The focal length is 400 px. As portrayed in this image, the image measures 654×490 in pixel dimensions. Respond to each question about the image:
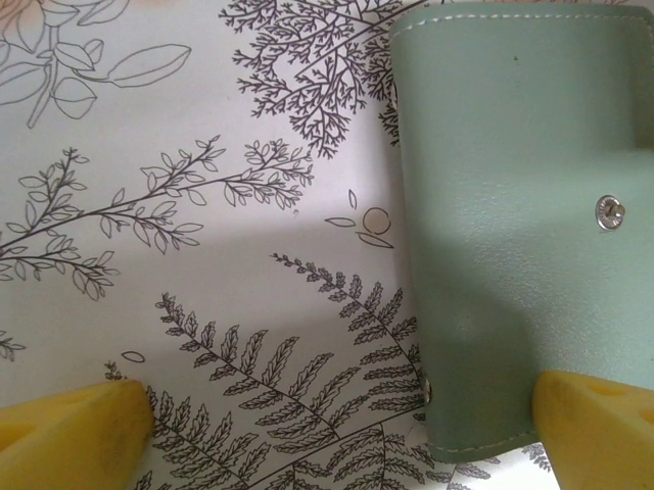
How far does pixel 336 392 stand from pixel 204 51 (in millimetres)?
92

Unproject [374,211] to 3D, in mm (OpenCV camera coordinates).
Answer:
(12, -9, 105)

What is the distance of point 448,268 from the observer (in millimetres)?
93

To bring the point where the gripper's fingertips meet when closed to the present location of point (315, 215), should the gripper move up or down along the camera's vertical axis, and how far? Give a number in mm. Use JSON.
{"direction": "up", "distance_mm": 42}

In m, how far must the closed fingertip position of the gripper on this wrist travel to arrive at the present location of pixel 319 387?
0.009

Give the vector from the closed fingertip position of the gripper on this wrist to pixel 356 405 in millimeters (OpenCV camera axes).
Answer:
(5, 7, 9)

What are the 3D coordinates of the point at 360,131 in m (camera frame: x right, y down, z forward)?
(0.008, -0.030, 0.105)

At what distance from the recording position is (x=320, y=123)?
0.103 metres

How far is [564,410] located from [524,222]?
1.64 inches

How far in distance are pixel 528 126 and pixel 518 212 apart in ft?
0.066

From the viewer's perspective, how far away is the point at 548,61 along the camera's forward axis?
0.091m

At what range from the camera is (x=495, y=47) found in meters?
0.089

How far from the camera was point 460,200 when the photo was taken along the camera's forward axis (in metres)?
0.092

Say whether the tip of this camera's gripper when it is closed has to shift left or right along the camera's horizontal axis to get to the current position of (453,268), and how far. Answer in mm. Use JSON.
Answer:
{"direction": "right", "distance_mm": 27}

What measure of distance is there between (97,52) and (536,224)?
112 mm

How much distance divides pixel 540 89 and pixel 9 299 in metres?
0.130

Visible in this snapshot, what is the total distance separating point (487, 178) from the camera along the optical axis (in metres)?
0.091

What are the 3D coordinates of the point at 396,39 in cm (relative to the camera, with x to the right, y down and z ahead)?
(1.6, -4.8, 9.2)

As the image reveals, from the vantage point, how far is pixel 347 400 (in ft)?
0.335

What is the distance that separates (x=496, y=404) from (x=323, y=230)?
0.061m

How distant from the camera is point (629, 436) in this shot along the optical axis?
0.065m

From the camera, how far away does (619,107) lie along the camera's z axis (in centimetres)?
9.7
